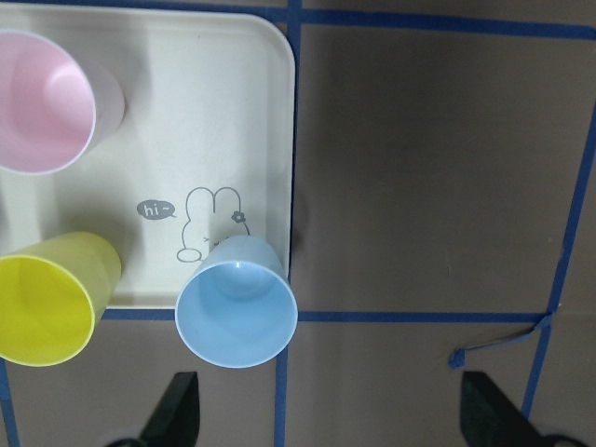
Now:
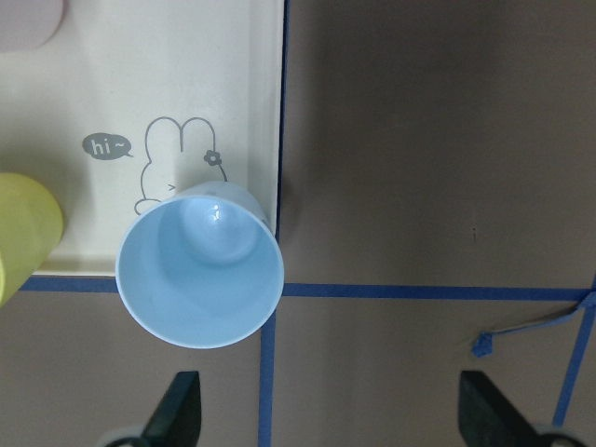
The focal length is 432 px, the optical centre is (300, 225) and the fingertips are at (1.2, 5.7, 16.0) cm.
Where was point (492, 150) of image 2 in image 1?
[460, 206]
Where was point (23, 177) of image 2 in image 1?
[92, 235]
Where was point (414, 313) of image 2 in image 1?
[401, 334]
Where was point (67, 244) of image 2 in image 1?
[123, 284]
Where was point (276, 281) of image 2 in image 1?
[291, 316]
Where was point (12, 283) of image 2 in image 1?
[96, 323]
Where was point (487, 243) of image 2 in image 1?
[459, 278]
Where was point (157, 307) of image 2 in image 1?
[202, 337]
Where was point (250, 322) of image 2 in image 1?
[272, 347]
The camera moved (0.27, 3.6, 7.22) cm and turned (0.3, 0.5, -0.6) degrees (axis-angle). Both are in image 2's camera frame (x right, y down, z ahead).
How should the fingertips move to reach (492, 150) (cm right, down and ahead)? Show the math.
Same point in image 1: (460, 206)
Lens distortion: small
Corrected for the turn = (460, 206) rotated by (-0.3, -0.5, 0.6) degrees = (456, 210)
Disparity in y = 210 - 150 = 60 px
Pixels from centre = 210 - 225 = -15 px
Depth = (focal length * move down - pixels from centre * move ahead) / disparity = (432 * 3.6 - (-15) * 7.22) / 60 = (1555.2 - (-108.3)) / 60 = 1663.5 / 60 = 27.7 cm
Right of the camera = (x - centre x) * depth / focal length = (492 - 300) * 27.7 / 432 = 12.3 cm
Down from the camera = (y - centre y) * depth / focal length = (150 - 225) * 27.7 / 432 = -4.8 cm
Offset = (right, down, depth) - fingertips = (12.3, -4.8, 27.7) - (1.2, 5.7, 16.0) = (11.1, -10.5, 11.7) cm
If I closed now, would that point be between the fingertips? no
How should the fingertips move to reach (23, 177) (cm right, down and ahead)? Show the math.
Same point in image 1: (92, 235)
Lens distortion: small
Corrected for the turn = (92, 235) rotated by (-0.3, -0.5, 0.6) degrees = (87, 235)
Disparity in x = 87 - 23 = 64 px
Pixels from centre = 87 - 300 = -213 px
Depth = (focal length * move right - pixels from centre * move ahead) / disparity = (432 * 0.27 - (-213) * 7.22) / 64 = (116.64 - (-1537.86)) / 64 = 1654.5 / 64 = 25.9 cm
Right of the camera = (x - centre x) * depth / focal length = (23 - 300) * 25.9 / 432 = -16.6 cm
Down from the camera = (y - centre y) * depth / focal length = (177 - 225) * 25.9 / 432 = -2.9 cm
Offset = (right, down, depth) - fingertips = (-16.6, -2.9, 25.9) - (1.2, 5.7, 16.0) = (-17.8, -8.6, 9.9) cm
If I closed now, would that point be between the fingertips? no
